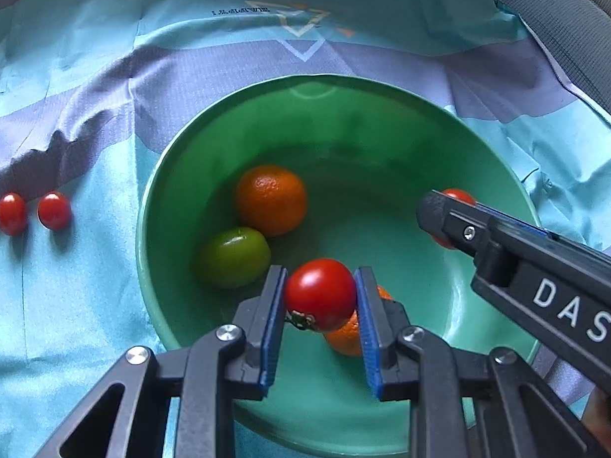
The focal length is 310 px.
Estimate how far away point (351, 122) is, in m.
0.213
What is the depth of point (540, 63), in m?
0.428
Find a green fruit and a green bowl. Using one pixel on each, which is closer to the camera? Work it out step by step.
Green fruit: at (233, 259), depth ≈ 15.6 cm
Green bowl: at (368, 146), depth ≈ 22.6 cm
Comparison: 15.6 < 22.6
Answer: green fruit
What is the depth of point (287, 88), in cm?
18.0
